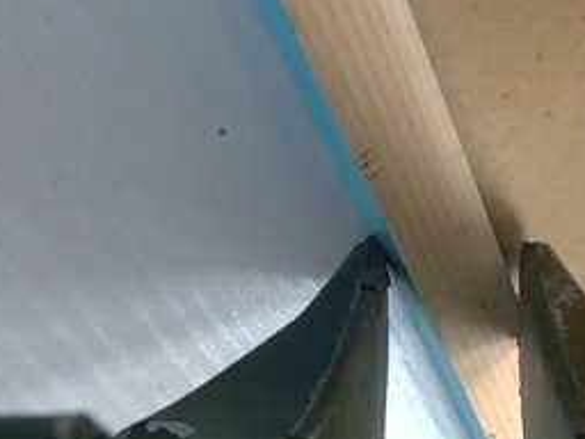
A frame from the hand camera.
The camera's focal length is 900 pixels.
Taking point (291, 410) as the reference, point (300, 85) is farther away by 4.2 centimetres.
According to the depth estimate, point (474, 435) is 18.2 centimetres from the camera.
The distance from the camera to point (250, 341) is 15.1 centimetres.
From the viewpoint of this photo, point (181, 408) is 8.7 centimetres away.
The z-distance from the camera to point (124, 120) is 12.4 centimetres.
